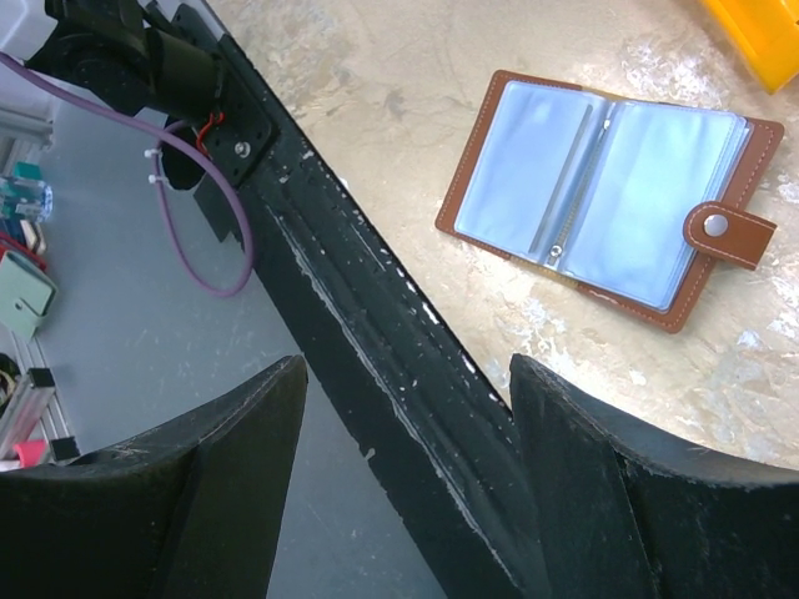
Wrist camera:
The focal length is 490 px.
Which side of the image centre is crowded by the card holder seen at [601, 186], right or left? Return JSON.
Answer: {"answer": "right"}
If this photo were rotated 90 degrees counterclockwise, would the yellow bin seen at [762, 25] end up nearer the top or bottom? Return JSON.
Answer: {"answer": "top"}
